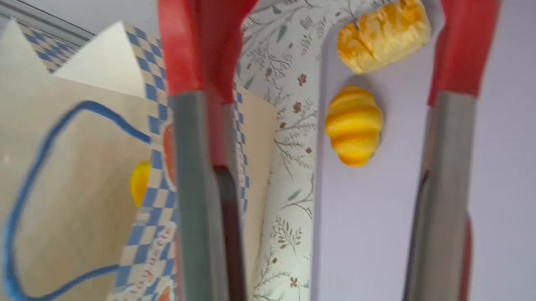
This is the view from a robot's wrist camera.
Prompt: right or left: to end up in the horizontal centre of the frame, which way does the glossy yellow roll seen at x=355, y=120 move?
Response: left

Prompt: Is the glossy yellow roll more than 10 cm wide from edge to edge? (yes/no)
Response: no

